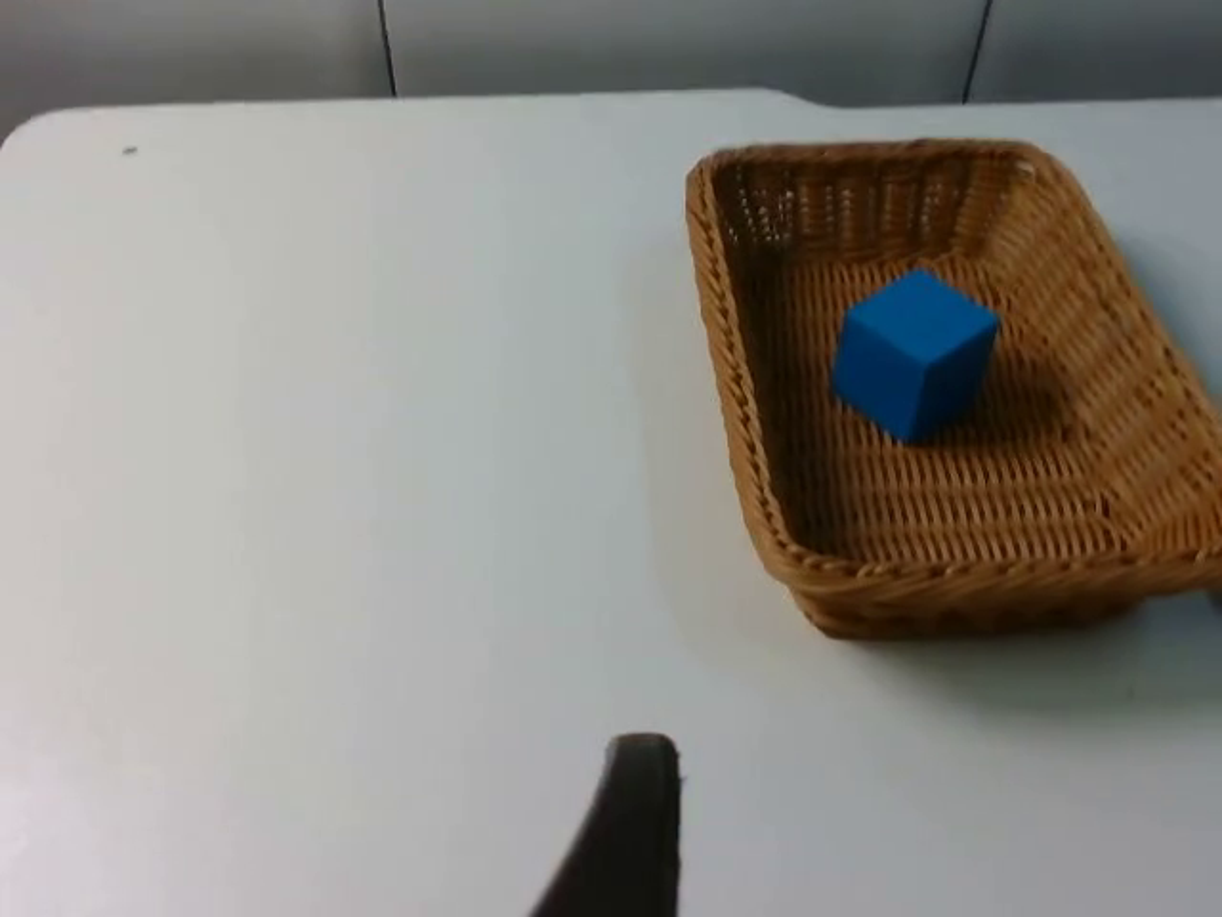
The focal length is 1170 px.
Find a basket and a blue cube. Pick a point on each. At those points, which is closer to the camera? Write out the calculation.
Basket: at (762, 497), depth ≈ 46.0 cm
Blue cube: at (913, 354), depth ≈ 51.9 cm
Depths: 46.0 < 51.9
Answer: basket
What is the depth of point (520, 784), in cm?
44.8
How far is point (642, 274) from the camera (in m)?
0.66
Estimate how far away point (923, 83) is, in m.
0.85
